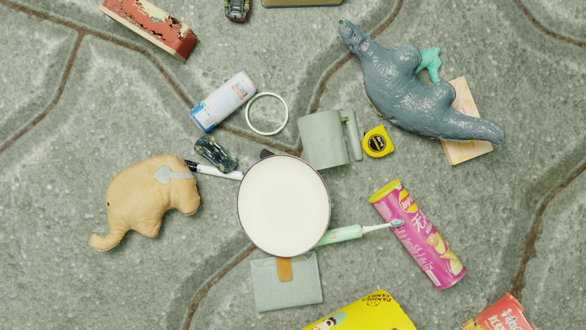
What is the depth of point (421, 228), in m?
0.76
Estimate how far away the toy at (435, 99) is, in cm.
77.7
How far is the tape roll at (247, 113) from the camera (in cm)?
83.2
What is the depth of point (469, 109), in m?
0.81
